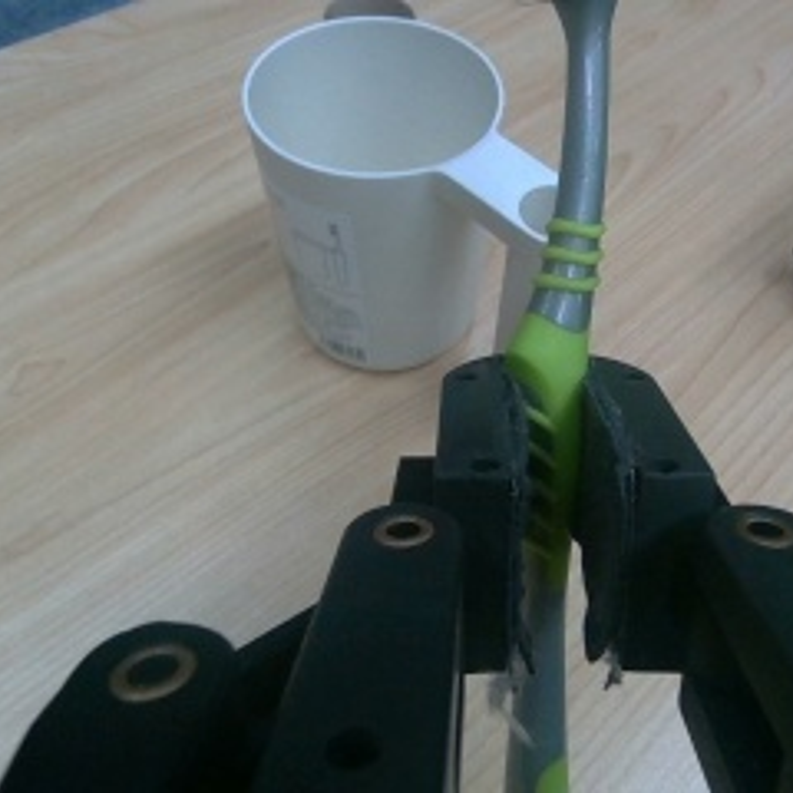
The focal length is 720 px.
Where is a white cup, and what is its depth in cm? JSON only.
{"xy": [365, 213], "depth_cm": 19.7}
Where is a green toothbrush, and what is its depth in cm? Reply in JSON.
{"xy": [546, 355], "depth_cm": 9.9}
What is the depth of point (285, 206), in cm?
20.6
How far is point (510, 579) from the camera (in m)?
0.08
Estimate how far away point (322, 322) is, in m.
0.25
